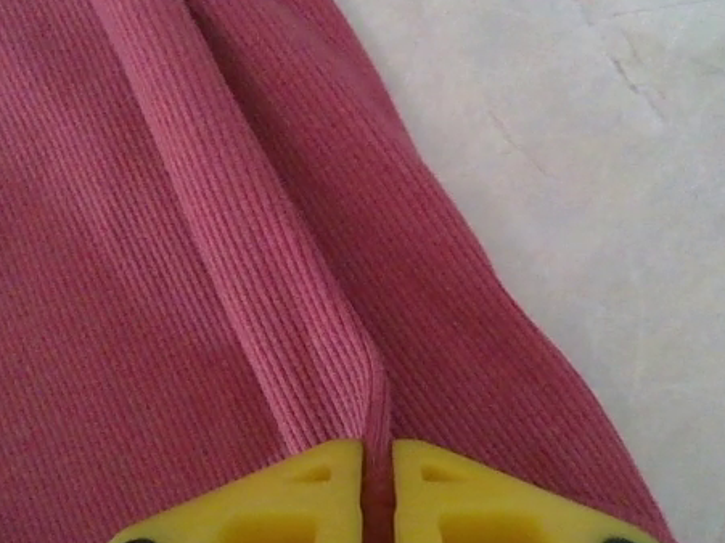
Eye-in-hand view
lens-to-pixel (13, 249) distance ... 5 inches.
pixel (616, 106) depth ... 5 inches.
pixel (621, 465) range from camera ... 4 inches.
pixel (82, 429) distance from lens ... 5 inches.
pixel (431, 63) / pixel (621, 465) distance ... 3 inches.
distance from camera to pixel (431, 63) ... 5 inches.
straight-line distance pixel (381, 191) to pixel (82, 429) ... 3 inches.
spatial distance pixel (13, 249) to pixel (616, 106) ... 5 inches.
